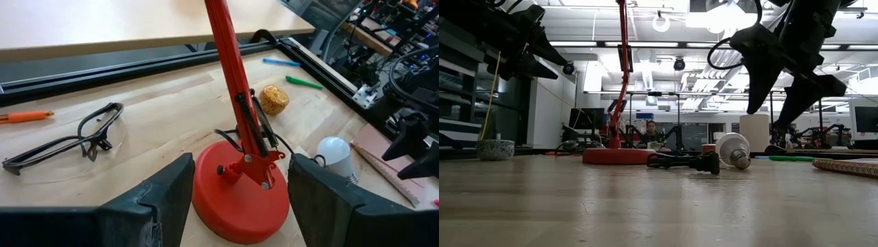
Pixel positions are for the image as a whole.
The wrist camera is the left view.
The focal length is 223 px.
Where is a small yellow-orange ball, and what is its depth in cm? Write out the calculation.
Pixel: (273, 101)
Opposite edges: (260, 91), (283, 109)
Size in the image = √((283 − 260)² + (109 − 91)²) = 29 px
True size ≈ 6.3 cm
Distance = focal length × true size / size in the image = 223 × 6.3 / 29 = 48.4 cm
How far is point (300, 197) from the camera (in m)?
0.087
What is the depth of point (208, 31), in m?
0.698
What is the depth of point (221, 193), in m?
0.293
